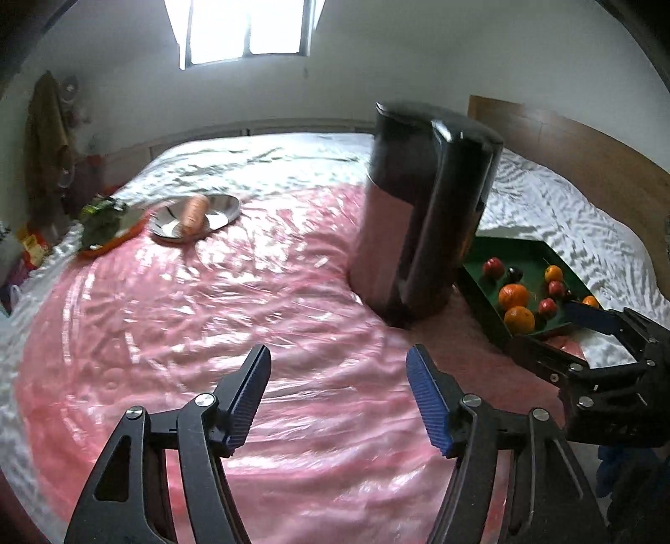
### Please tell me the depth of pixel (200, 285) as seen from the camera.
29.1 cm

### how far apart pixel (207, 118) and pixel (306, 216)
171.8 cm

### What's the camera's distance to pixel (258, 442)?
15.6 cm

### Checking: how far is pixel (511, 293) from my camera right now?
28.8 cm

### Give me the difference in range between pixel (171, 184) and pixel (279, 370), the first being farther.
35.8 cm

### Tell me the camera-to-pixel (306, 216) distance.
43.2 cm

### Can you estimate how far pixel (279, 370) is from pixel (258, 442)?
6.9 cm

